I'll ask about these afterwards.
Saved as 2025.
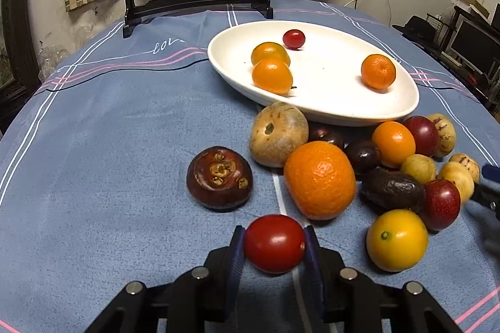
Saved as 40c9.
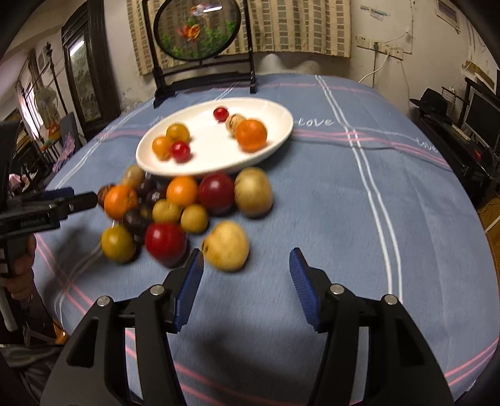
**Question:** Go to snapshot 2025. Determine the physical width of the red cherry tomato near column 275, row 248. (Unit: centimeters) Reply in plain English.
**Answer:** A gripper closing on the red cherry tomato near column 275, row 248 needs an opening of about 3.0 centimetres.

